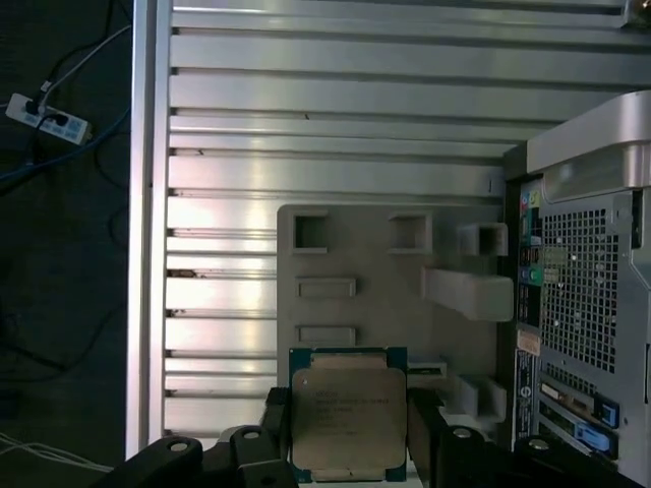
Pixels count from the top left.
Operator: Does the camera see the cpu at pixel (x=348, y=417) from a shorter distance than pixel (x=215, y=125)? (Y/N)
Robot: Y
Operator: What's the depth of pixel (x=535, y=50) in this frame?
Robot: 15.8 in
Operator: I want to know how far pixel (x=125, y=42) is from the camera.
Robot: 46.5 in
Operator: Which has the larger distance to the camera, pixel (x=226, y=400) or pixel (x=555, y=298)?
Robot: pixel (x=226, y=400)
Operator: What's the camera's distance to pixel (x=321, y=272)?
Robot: 15.4 in
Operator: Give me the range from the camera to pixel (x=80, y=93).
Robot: 46.5 in
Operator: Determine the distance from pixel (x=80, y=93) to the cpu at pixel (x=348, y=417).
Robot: 53.9 in
